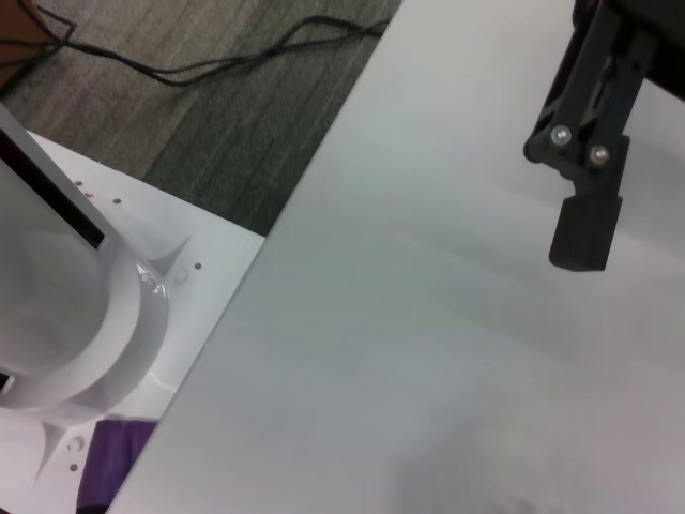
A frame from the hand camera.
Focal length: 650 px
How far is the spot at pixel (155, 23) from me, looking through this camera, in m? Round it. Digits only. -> 1.3
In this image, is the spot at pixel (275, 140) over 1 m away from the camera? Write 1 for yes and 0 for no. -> 1
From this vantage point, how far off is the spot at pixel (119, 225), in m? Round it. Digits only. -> 0.7
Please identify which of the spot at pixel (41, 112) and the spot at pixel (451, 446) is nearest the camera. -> spot at pixel (451, 446)
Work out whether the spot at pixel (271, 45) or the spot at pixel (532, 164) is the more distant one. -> spot at pixel (271, 45)
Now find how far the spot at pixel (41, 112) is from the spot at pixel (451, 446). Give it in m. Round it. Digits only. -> 1.3
